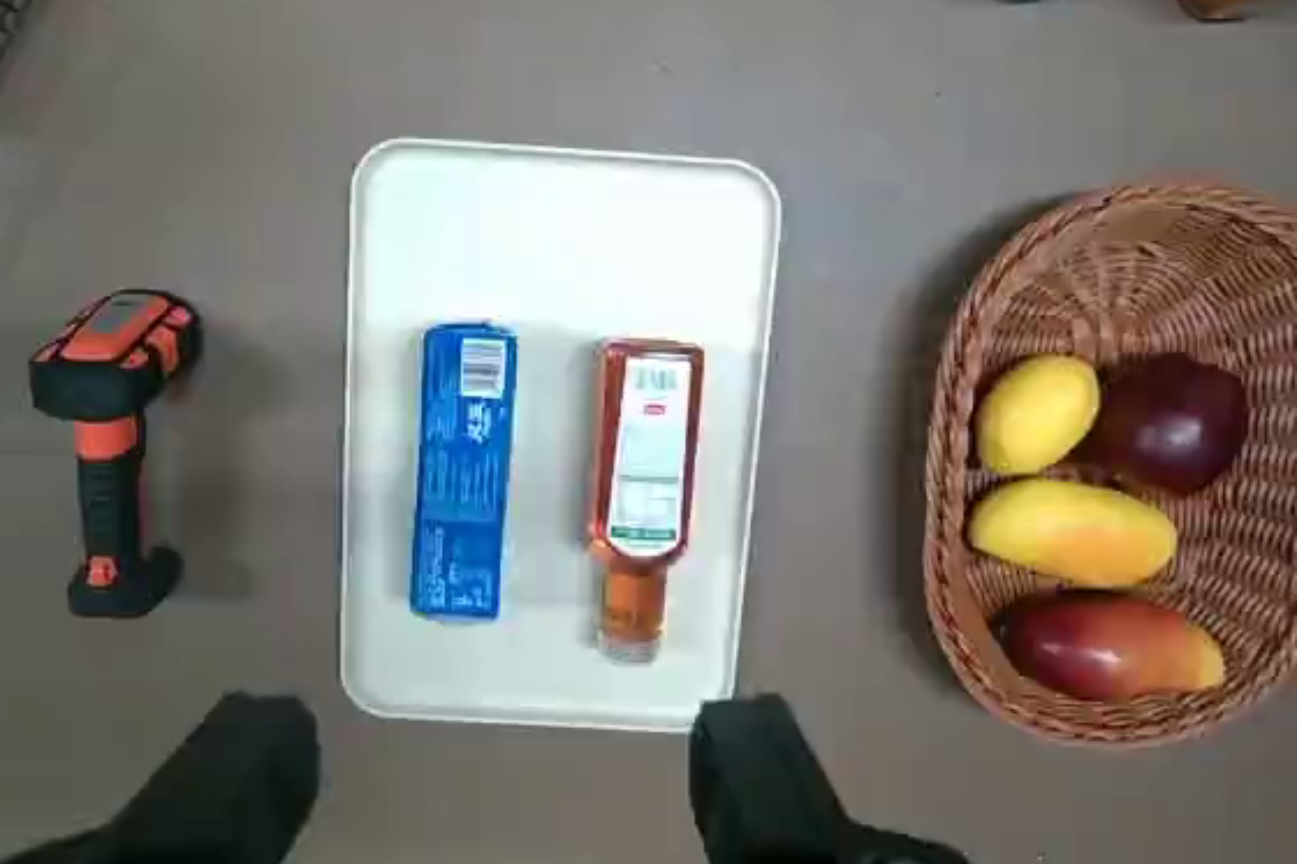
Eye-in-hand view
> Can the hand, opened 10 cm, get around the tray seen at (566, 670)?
nope
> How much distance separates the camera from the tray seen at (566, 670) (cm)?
I'd say 61 cm.
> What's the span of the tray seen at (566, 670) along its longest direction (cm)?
38 cm or so.
